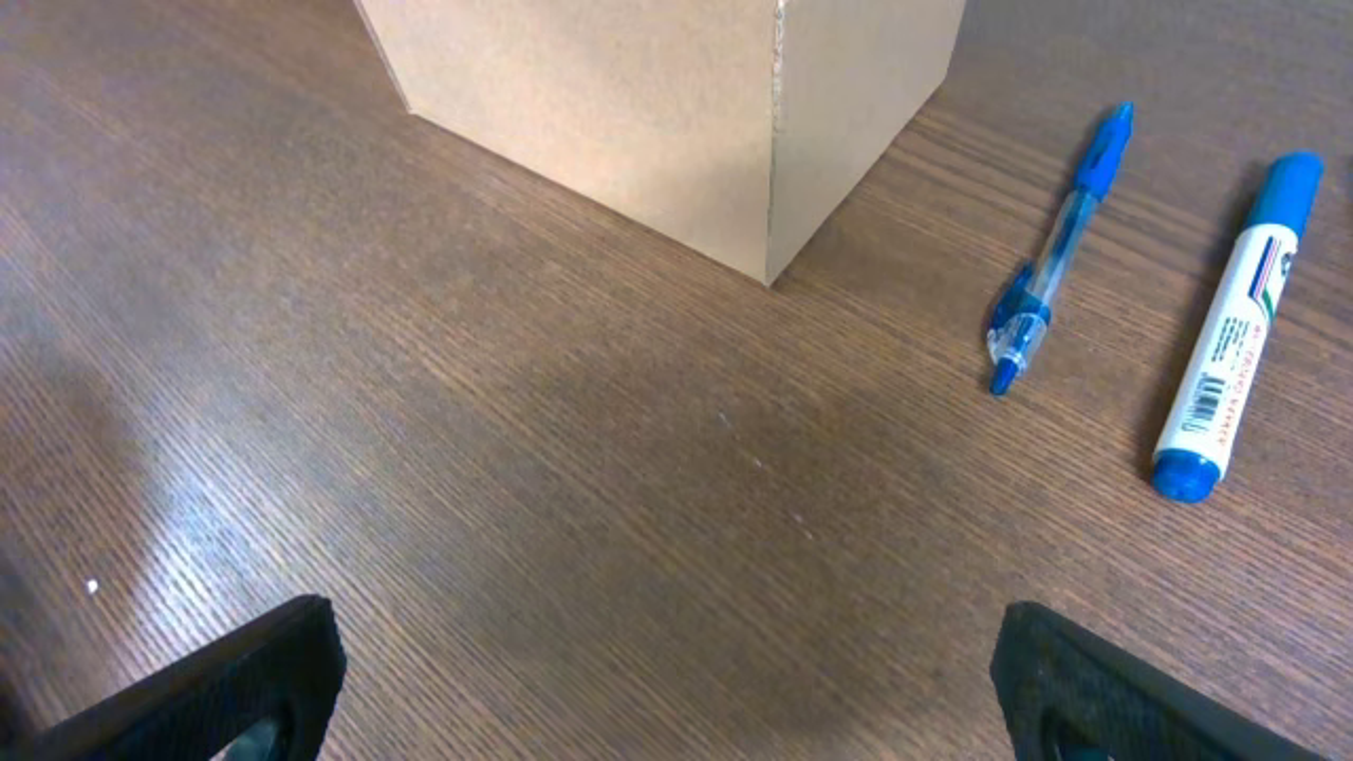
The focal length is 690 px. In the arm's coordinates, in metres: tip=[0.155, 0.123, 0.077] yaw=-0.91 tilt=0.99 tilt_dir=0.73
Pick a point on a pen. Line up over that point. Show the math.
Pen: pixel (1022, 316)
Going straight down, the gripper lands at: (705, 708)
Error right in the image ≈ 0.100 m
Error up in the image ≈ 0.109 m
Image right, in the arm's axes = (cos(yaw), sin(yaw)) = (cos(-0.91), sin(-0.91)) = (0.614, -0.790)
Image up, in the arm's axes = (-sin(yaw), cos(yaw)) = (0.790, 0.614)
Move = error right × image right + error up × image up = 0.100 × (0.614, -0.790) + 0.109 × (0.790, 0.614) = (0.148, -0.012) m
Goal = tip + move = (0.155, 0.123) + (0.148, -0.012) = (0.303, 0.111) m
Length of the move = √(0.148² + (-0.012)²) = 0.148 m
Lined up to begin with (within 0.02 m)? 0.148 ≥ 0.02, so no
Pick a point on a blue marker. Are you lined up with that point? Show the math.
Blue marker: pixel (1195, 444)
Going straight down, the gripper lands at: (705, 708)
Error right in the image ≈ 0.130 m
Error up in the image ≈ 0.060 m
Image right, in the arm's axes = (cos(yaw), sin(yaw)) = (cos(-0.91), sin(-0.91)) = (0.614, -0.790)
Image up, in the arm's axes = (-sin(yaw), cos(yaw)) = (0.790, 0.614)
Move = error right × image right + error up × image up = 0.130 × (0.614, -0.790) + 0.060 × (0.790, 0.614) = (0.127, -0.066) m
Goal = tip + move = (0.155, 0.123) + (0.127, -0.066) = (0.282, 0.057) m
Length of the move = √(0.127² + (-0.066)²) = 0.143 m
Lined up (within 0.02 m)? 0.143 ≥ 0.02, so no
